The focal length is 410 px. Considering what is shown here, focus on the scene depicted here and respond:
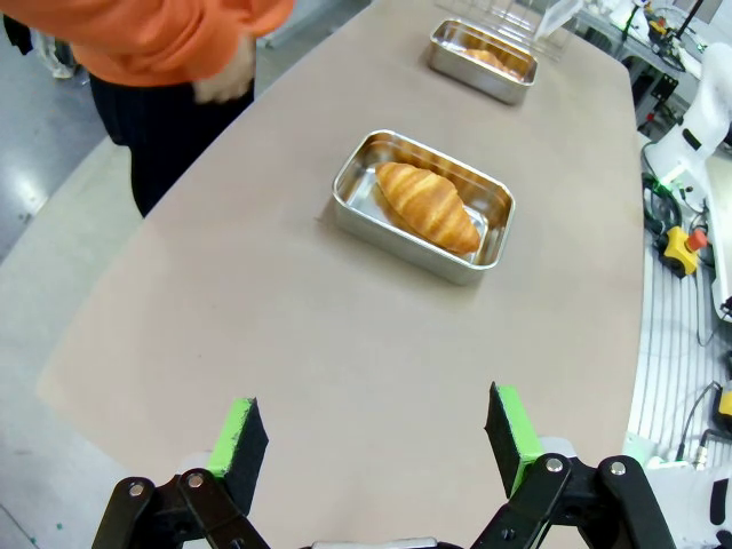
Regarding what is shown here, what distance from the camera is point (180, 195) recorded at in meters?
0.425

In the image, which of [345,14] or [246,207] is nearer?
[246,207]

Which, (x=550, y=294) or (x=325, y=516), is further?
(x=550, y=294)

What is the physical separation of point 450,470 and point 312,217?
297 mm

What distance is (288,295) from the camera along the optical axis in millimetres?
401

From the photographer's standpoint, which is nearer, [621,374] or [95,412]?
[95,412]

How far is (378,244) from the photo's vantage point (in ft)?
1.443

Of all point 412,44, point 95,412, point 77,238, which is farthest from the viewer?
point 77,238

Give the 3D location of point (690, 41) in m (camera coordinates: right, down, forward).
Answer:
(1.644, -1.323, 1.384)

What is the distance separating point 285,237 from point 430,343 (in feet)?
0.615

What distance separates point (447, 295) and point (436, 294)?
13 mm

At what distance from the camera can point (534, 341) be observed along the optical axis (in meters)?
0.430

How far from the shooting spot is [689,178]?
2.486ft

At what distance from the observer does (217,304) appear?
382 mm

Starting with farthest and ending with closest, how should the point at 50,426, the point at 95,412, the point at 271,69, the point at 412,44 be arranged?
the point at 271,69, the point at 50,426, the point at 412,44, the point at 95,412

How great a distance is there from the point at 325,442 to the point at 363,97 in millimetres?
460

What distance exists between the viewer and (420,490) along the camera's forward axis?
1.130 ft

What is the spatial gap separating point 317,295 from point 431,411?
15.9 cm

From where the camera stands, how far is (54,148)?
4.420 ft

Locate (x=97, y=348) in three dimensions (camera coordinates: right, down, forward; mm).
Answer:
(-270, 51, 338)

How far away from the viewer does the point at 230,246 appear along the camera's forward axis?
1.348 feet

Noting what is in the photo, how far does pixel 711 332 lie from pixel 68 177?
213.8 cm

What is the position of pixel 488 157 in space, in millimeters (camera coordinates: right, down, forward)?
(160, -194, 541)
